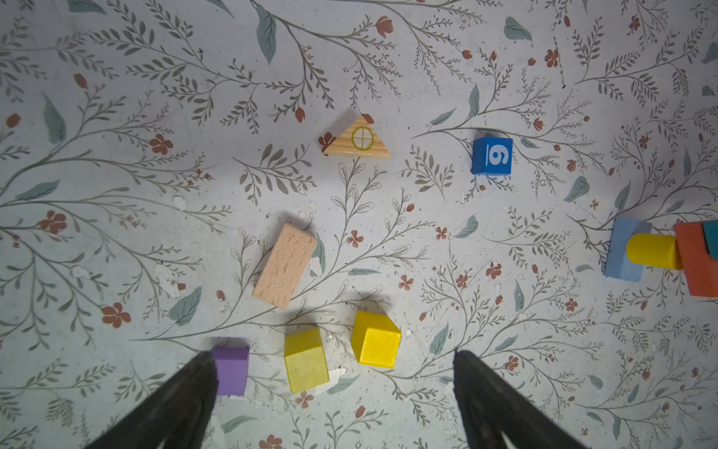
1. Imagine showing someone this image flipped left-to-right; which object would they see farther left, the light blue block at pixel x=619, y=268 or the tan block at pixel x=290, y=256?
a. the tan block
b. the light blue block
b
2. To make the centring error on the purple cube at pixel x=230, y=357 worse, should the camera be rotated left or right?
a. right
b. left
a
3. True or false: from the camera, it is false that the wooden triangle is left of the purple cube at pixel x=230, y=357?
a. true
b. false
a
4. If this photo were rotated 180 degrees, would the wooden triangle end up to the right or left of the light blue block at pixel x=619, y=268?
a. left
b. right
b
